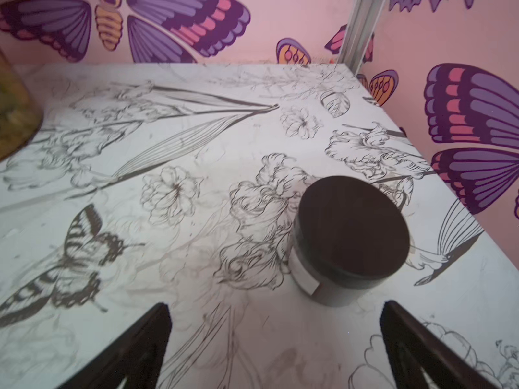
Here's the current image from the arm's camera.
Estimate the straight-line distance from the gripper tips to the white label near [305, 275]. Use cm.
5.3 centimetres
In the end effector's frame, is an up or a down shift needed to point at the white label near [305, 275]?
down
